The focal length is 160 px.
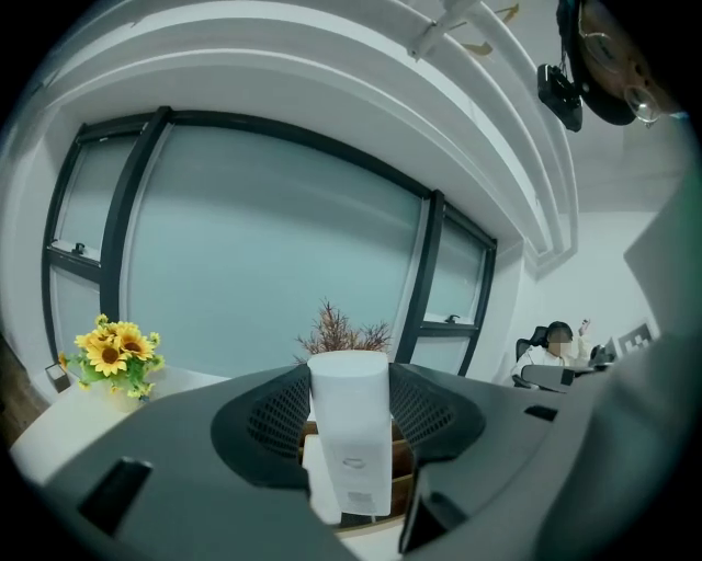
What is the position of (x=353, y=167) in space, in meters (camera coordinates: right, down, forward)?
(0.022, -0.618, 0.779)

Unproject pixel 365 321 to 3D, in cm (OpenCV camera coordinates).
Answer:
(9.0, 21.6, 90.7)

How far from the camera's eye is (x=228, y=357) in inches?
25.87

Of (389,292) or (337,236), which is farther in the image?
(389,292)

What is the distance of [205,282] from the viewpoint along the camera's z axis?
1.951 feet

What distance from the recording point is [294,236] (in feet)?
2.362

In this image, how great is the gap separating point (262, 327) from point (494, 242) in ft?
6.350

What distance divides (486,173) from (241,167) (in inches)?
54.56

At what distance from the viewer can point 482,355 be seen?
4.056ft

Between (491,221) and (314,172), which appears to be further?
(491,221)

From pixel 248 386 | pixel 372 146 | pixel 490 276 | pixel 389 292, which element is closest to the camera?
pixel 248 386

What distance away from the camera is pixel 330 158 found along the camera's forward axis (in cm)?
73.0

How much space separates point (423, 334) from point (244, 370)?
108.5 cm

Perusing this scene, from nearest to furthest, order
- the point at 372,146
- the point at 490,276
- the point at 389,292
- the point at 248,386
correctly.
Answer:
1. the point at 248,386
2. the point at 372,146
3. the point at 389,292
4. the point at 490,276

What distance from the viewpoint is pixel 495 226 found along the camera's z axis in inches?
41.35

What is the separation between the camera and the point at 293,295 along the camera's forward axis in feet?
2.454

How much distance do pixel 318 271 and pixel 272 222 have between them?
0.305m

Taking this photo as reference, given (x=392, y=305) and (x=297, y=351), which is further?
(x=392, y=305)

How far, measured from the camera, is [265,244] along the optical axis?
26.70 inches

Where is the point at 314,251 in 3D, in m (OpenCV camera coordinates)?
(-0.166, -0.148, 0.761)

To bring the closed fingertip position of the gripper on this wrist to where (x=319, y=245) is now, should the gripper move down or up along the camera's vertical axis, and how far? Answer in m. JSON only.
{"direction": "up", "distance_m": 0.228}

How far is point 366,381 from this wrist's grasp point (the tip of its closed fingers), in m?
0.023

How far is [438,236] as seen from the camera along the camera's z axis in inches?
37.04

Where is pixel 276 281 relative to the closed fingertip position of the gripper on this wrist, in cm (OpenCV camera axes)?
(-33.5, -6.2, 60.4)

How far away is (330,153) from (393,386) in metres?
0.967

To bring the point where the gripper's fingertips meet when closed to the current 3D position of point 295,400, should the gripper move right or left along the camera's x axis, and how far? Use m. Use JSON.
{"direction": "left", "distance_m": 0.038}

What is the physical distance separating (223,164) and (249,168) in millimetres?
130
